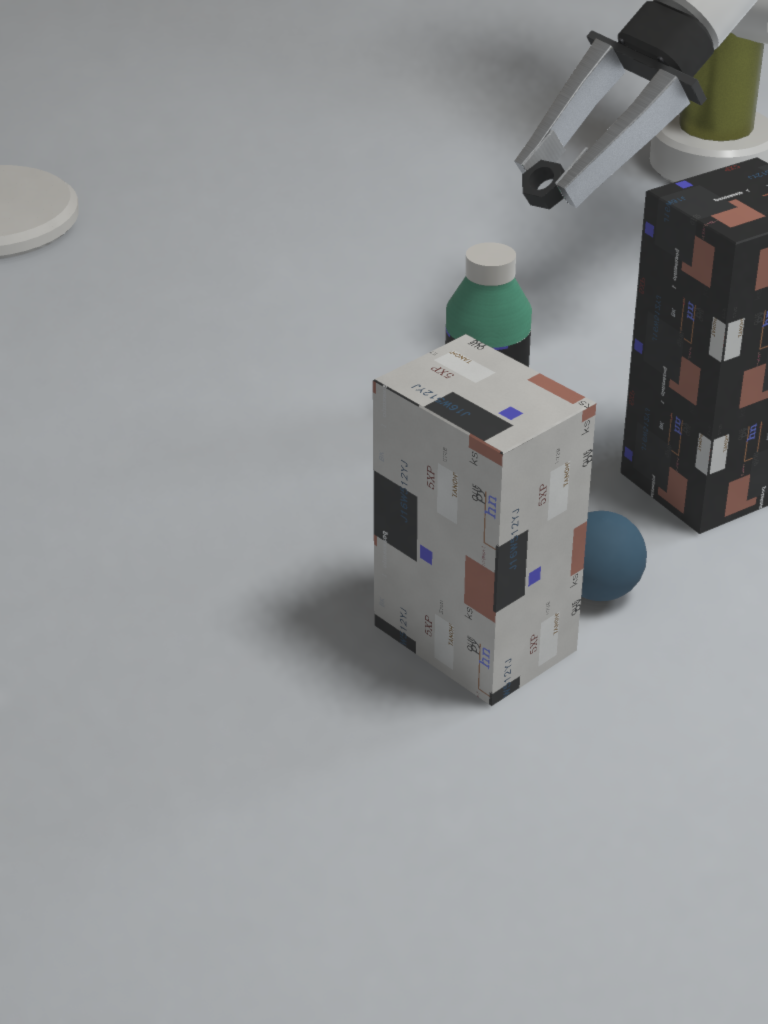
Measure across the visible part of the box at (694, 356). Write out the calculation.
Real size ≈ 20.3 cm
Edges: (694, 176), (694, 529)
Size in the image = 529 - 176 = 353 px
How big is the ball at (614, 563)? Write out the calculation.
Real size ≈ 4.7 cm
Edges: (612, 599), (618, 514)
Size in the image = √((618 - 612)² + (599 - 514)²) = 85 px
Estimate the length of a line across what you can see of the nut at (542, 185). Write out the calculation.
Real size ≈ 3.0 cm
Edges: (542, 207), (543, 160)
Size in the image = √((543 - 542)² + (207 - 160)²) = 47 px
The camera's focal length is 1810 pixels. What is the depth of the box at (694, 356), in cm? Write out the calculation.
Distance from the camera = focal length × real size / size in the image = 1810 × 20.3 / 353 = 104.1 cm
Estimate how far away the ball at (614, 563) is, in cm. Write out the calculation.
Distance from the camera = focal length × real size / size in the image = 1810 × 4.7 / 85 = 100.1 cm
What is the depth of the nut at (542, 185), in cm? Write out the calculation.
Distance from the camera = focal length × real size / size in the image = 1810 × 3.0 / 47 = 115.5 cm
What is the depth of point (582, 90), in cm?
113.9
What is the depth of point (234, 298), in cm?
128.0
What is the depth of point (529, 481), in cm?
86.5
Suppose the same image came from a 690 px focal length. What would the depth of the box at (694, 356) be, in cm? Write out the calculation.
Distance from the camera = focal length × real size / size in the image = 690 × 20.3 / 353 = 39.7 cm
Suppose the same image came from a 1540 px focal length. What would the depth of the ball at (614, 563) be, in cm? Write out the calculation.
Distance from the camera = focal length × real size / size in the image = 1540 × 4.7 / 85 = 85.2 cm
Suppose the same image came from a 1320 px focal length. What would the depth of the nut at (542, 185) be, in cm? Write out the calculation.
Distance from the camera = focal length × real size / size in the image = 1320 × 3.0 / 47 = 84.3 cm
